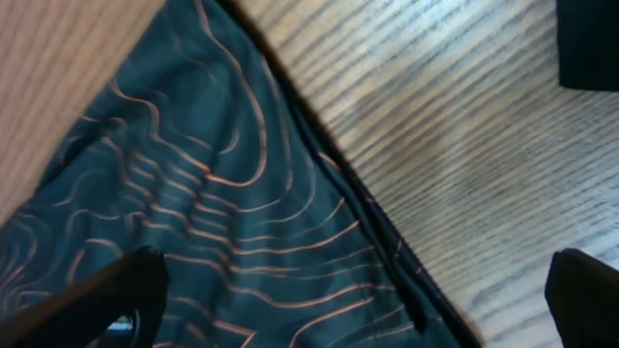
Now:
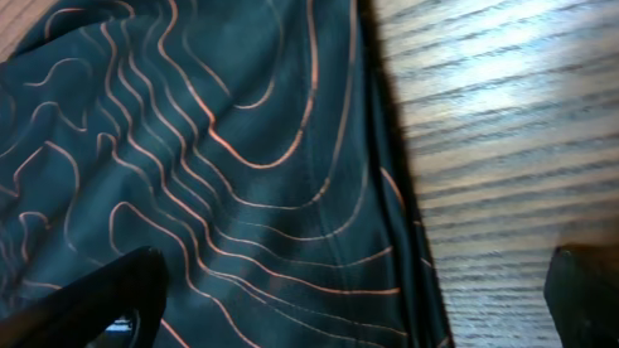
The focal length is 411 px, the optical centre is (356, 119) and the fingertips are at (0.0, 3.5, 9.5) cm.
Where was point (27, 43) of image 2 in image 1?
[48, 175]
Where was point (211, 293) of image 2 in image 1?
[249, 287]
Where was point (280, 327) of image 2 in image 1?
[301, 287]
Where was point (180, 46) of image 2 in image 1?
[168, 130]
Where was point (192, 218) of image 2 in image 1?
[216, 241]
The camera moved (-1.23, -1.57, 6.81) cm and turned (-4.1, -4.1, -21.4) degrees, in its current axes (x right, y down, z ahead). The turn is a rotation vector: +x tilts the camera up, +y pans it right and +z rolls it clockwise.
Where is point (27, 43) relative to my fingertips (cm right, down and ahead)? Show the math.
Match in image 1: (48, 175)
Lens distortion: small
Corrected for the turn = (48, 175) rotated by (4.1, 4.1, 21.4) degrees = (96, 39)
Disparity in x = 96 − 27 = 69 px
Pixels from centre = 96 − 356 = -260 px
Depth = (focal length × move right − pixels from centre × move ahead) / disparity = (411 × (-1.23) − (-260) × 6.81) / 69 = (-505.53 − (-1770.6)) / 69 = 1265.07 / 69 = 18.3 cm
Right of the camera ≈ -14.9 cm
Down from the camera ≈ -3.4 cm
From the fingertips = (right, down, depth) − fingertips = (-14.9, -3.4, 18.3) − (0.0, 3.5, 9.5) = (-14.9, -6.9, 8.8) cm
Between the fingers? no
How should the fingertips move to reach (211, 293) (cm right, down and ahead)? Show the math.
Match in image 1: (249, 287)
Lens distortion: small
Corrected for the turn = (249, 287) rotated by (4.1, 4.1, 21.4) degrees = (235, 209)
Disparity in y = 209 − 293 = -84 px
Pixels from centre = 209 − 119 = 90 px
Depth = (focal length × move down − pixels from centre × move ahead) / disparity = (411 × (-1.57) − 90 × 6.81) / (-84) = (-645.27 − 612.9) / (-84) = -1258.17 / (-84) = 15.0 cm
Right of the camera = (x − centre x) × depth / focal length = (211 − 356) × 15.0 / 411 = -5.3 cm
Down from the camera = (y − centre y) × depth / focal length = (293 − 119) × 15.0 / 411 = 6.4 cm
From the fingertips = (right, down, depth) − fingertips = (-5.3, 6.4, 15.0) − (0.0, 3.5, 9.5) = (-5.3, 2.9, 5.5) cm
Between the fingers? no
